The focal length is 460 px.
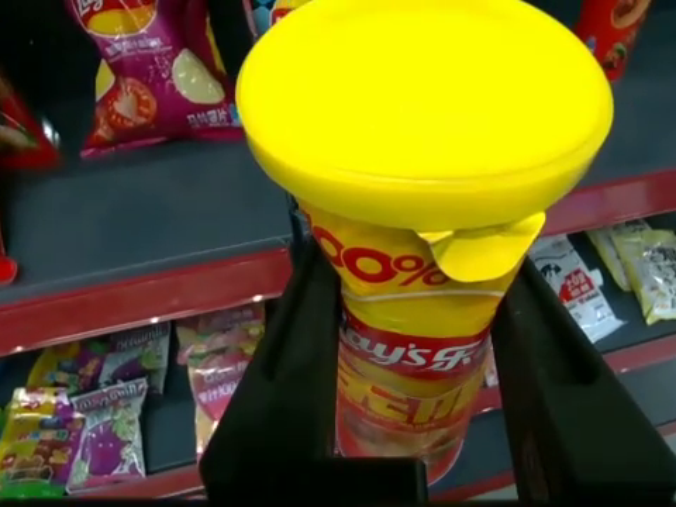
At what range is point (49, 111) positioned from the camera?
0.52 meters

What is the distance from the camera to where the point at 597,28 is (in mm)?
455

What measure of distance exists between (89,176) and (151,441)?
0.43 meters

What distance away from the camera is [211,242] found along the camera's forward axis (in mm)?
373

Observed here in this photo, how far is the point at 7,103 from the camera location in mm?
458

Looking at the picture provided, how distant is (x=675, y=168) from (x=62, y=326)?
0.52m

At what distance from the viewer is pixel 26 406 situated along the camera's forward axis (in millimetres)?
745

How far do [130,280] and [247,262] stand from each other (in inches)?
3.40

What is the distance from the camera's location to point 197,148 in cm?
46.4

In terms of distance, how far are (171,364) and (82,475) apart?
191mm

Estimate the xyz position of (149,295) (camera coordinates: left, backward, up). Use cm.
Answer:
(14.2, -35.9, -3.2)

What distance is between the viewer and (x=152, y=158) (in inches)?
18.13

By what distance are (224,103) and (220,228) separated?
142 millimetres

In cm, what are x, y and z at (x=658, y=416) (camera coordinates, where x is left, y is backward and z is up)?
(-76.3, -101.8, -38.8)

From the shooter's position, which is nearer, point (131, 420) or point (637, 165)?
point (637, 165)

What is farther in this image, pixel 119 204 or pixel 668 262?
pixel 668 262

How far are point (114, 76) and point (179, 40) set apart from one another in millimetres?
68

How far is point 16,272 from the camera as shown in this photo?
362 millimetres

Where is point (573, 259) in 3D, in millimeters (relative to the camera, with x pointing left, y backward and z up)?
(-419, -779, -11)

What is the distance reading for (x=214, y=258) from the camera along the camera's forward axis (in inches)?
14.21
